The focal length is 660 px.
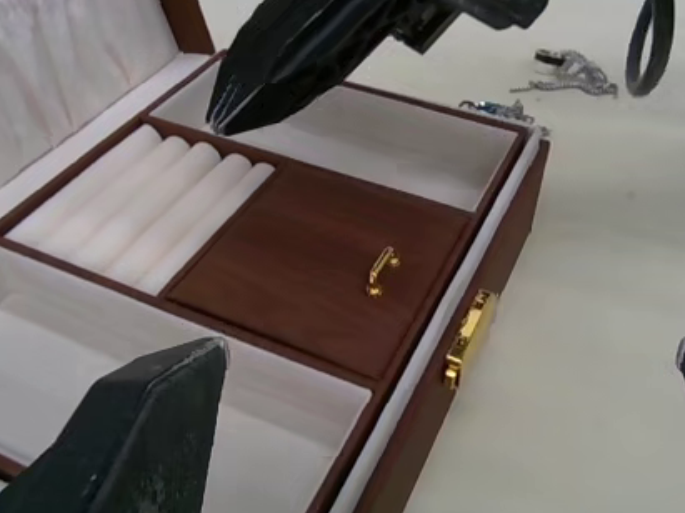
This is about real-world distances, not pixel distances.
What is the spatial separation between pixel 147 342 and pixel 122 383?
14.9 cm

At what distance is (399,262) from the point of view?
224mm

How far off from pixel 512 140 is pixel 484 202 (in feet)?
0.159

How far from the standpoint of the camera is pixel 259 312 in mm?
211

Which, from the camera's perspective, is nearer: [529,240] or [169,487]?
[169,487]

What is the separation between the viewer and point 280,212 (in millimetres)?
248

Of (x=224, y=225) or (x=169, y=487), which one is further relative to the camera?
(x=224, y=225)

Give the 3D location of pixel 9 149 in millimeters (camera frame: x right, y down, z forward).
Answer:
(-133, -43, 278)

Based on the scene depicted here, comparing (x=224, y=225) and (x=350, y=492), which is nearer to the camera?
(x=350, y=492)

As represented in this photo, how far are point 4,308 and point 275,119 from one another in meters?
0.122

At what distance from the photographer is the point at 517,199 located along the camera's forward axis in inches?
10.18

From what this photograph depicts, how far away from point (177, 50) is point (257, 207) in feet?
0.465

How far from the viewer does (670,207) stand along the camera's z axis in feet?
1.067

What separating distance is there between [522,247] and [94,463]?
0.891 feet

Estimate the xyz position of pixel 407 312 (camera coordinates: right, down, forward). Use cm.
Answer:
(2.1, 1.8, 20.8)

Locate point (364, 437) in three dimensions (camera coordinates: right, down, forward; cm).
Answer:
(0.6, 4.9, 17.8)

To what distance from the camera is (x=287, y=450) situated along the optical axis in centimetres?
20.1

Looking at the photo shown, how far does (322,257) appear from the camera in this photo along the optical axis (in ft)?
0.750

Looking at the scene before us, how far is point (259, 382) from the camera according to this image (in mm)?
205

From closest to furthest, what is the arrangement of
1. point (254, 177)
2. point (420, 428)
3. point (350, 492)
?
point (350, 492) < point (420, 428) < point (254, 177)

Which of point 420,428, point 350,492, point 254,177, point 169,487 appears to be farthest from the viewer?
point 254,177

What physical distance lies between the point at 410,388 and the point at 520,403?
7.7cm

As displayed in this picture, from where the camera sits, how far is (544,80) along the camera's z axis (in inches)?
16.55
